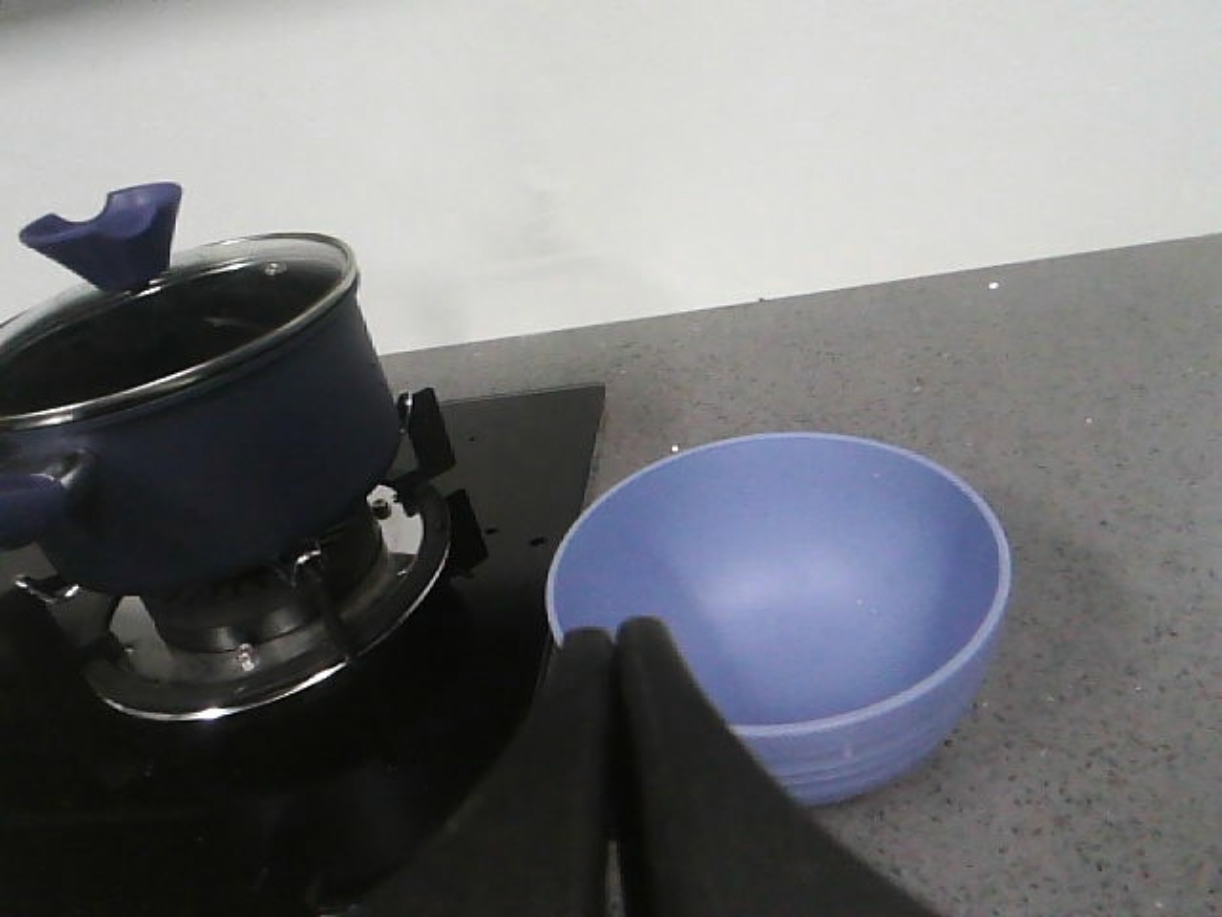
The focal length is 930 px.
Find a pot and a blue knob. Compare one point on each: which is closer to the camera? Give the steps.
Pot: pixel (201, 415), depth ≈ 34.2 cm
Blue knob: pixel (117, 249), depth ≈ 38.3 cm
Compare the depths: 34.2 < 38.3
Closer: pot
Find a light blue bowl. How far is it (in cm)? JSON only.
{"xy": [825, 574], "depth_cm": 37.7}
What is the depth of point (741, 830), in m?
0.071
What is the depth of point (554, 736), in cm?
8.6
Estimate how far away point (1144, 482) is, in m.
0.420
